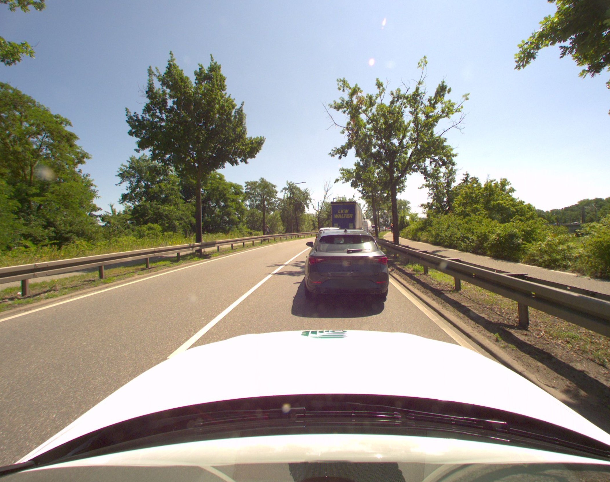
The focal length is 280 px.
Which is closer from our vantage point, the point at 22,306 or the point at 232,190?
the point at 22,306

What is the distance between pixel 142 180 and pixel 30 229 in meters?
14.2

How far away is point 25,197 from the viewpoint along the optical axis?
20243 millimetres

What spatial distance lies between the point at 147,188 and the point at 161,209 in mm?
3726

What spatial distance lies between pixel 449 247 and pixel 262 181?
177 ft

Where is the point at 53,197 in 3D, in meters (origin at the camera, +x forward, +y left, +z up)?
(20.62, 17.65, 3.08)

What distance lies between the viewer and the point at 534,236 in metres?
10.8

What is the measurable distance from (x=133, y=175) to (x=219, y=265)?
26580 mm

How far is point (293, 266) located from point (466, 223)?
10.3 meters

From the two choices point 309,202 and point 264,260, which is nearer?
point 264,260

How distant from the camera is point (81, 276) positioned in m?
9.15

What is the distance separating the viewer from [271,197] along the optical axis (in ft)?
209

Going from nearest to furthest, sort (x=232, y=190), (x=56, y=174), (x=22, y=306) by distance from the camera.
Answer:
1. (x=22, y=306)
2. (x=56, y=174)
3. (x=232, y=190)

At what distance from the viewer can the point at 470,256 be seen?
436 inches

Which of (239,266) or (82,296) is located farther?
(239,266)

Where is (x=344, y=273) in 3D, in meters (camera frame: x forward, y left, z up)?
(4.98, -0.72, -0.57)

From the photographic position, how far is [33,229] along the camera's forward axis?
60.5ft

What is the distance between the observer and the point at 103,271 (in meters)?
10.2

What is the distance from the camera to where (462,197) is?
18509 millimetres

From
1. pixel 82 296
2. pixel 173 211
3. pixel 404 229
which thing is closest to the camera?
pixel 82 296

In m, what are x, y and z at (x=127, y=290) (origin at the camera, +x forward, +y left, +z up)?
(7.11, 4.28, -1.17)

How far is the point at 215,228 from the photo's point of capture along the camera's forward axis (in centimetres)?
4144

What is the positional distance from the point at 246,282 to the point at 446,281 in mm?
5208
